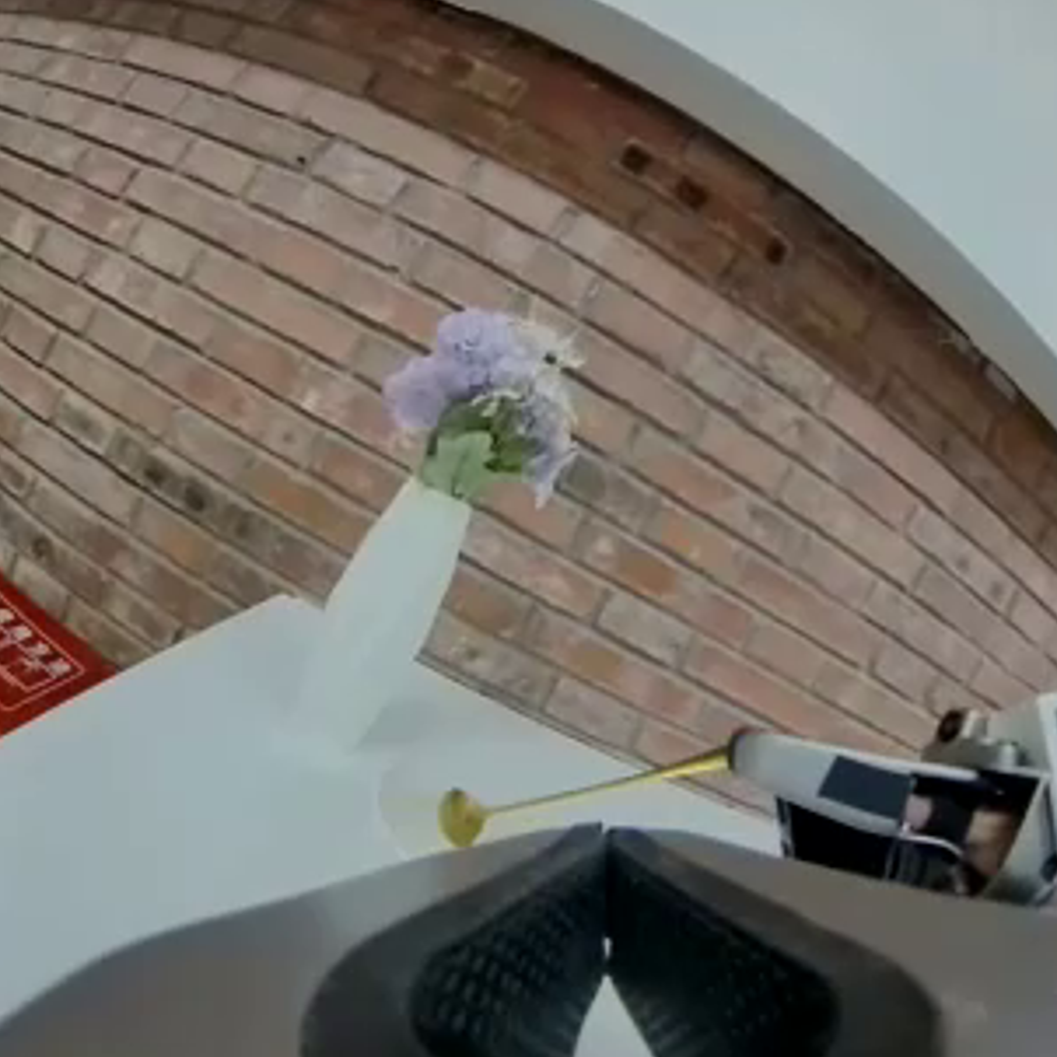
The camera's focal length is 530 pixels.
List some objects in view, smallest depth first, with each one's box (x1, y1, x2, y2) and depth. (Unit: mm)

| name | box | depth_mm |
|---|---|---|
| purple flower bouquet | [385, 312, 578, 504] | 292 |
| white vase | [294, 480, 472, 752] | 344 |

